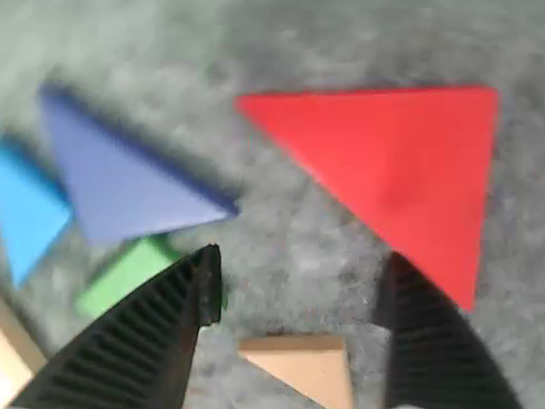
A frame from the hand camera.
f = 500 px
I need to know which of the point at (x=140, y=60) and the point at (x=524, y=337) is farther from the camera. The point at (x=524, y=337) is more distant.
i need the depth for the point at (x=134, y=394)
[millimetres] Depth: 83 millimetres.
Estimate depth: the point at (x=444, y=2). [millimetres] Its depth is about 130 millimetres.
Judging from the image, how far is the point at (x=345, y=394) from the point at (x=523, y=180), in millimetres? Somewhere around 84 millimetres.
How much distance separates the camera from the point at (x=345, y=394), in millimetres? Its depth is about 165 millimetres.
